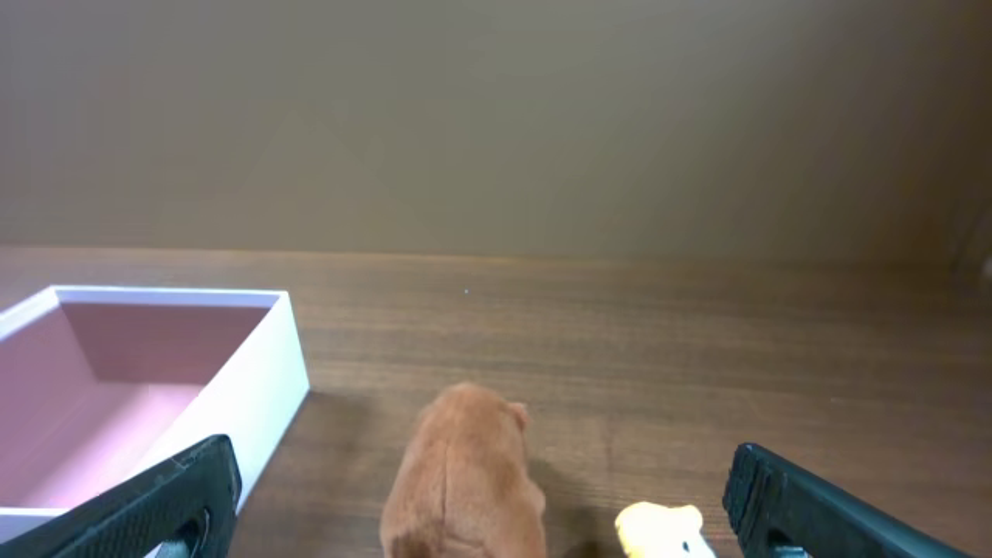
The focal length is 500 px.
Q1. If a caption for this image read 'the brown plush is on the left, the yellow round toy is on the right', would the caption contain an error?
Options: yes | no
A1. no

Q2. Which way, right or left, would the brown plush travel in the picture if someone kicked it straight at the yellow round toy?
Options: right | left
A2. right

